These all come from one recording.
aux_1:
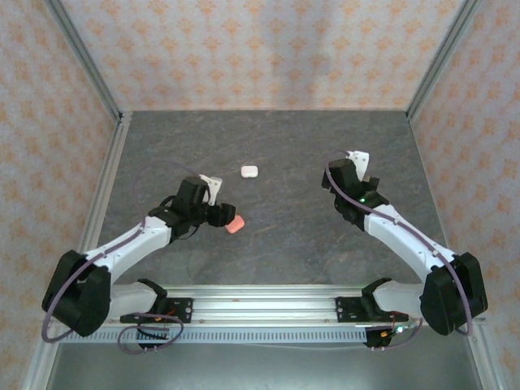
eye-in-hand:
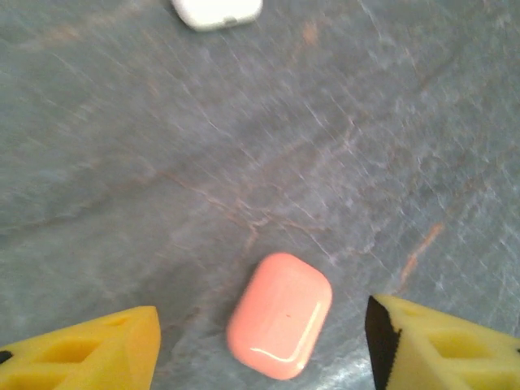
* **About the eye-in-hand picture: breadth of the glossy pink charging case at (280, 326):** 0.044 m.
